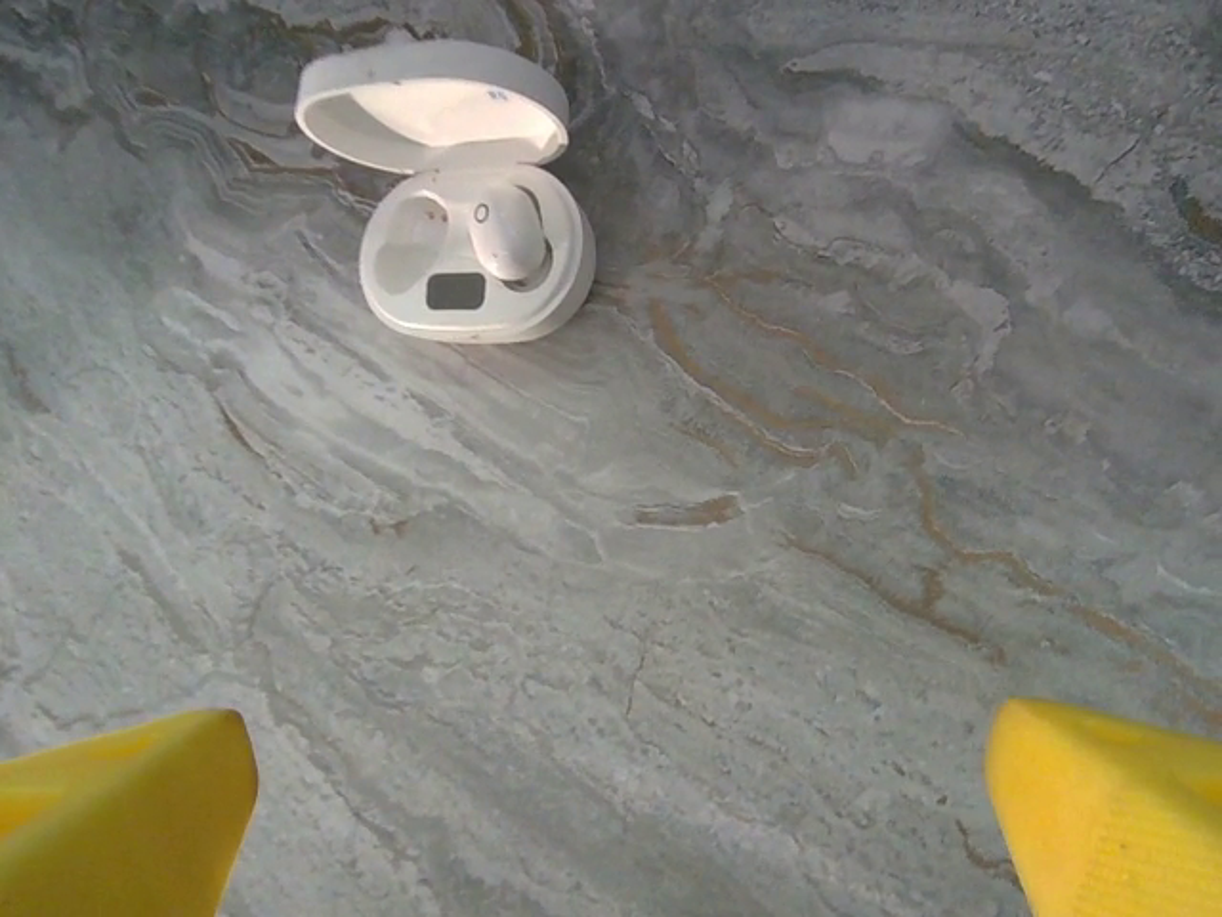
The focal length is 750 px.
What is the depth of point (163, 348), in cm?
22.9
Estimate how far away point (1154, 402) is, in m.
0.14
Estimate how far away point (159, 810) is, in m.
0.08
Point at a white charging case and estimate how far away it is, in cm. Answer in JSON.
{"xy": [468, 308], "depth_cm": 17.0}
